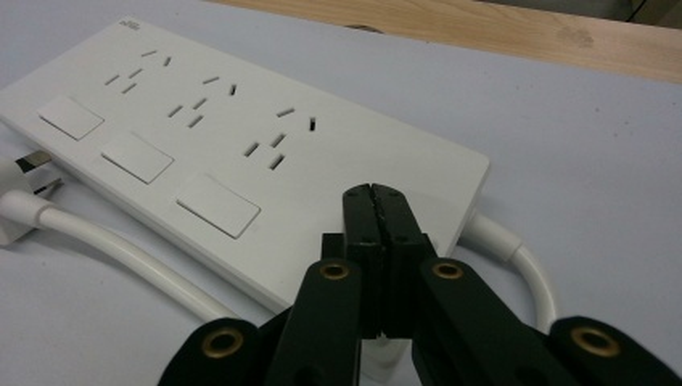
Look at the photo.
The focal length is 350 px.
Any strip in view? Return a boolean. true
